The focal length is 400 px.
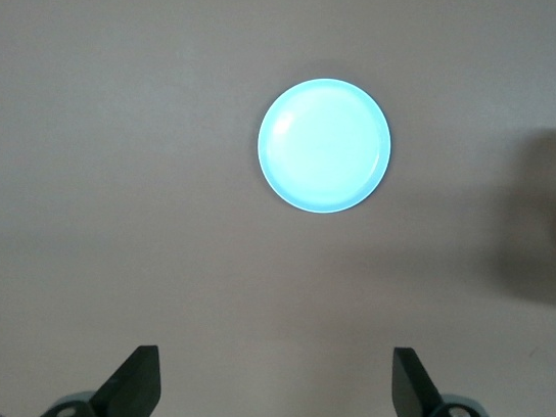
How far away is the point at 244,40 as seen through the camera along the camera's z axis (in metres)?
0.56

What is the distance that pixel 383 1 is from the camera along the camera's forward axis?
53.3 centimetres

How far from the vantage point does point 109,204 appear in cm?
61.8

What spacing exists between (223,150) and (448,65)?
1.106 ft

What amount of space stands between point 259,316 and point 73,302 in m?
0.30

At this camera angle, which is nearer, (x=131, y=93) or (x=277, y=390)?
(x=131, y=93)

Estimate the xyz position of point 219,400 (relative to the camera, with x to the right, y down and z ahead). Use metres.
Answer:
(-0.097, 0.318, 0.652)

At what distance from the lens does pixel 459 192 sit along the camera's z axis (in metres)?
0.56

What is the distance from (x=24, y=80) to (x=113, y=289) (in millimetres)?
337

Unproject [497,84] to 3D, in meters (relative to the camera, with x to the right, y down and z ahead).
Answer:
(0.303, -0.172, 0.533)

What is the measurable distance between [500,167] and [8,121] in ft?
2.38

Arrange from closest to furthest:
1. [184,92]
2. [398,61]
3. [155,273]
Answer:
[398,61], [184,92], [155,273]

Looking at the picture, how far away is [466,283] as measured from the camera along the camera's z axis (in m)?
0.58

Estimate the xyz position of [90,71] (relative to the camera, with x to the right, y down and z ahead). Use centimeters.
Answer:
(-27.0, -19.8, 59.0)

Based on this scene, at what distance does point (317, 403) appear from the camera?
2.081 ft

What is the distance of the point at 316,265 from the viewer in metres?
0.60

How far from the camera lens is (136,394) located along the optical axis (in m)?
0.13

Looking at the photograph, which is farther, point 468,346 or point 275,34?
point 468,346

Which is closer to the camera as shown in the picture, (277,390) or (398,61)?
(398,61)

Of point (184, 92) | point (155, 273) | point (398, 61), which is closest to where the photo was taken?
point (398, 61)

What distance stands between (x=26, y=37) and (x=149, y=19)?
183mm

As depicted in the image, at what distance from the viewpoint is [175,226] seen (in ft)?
2.01

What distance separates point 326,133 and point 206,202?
0.671 ft
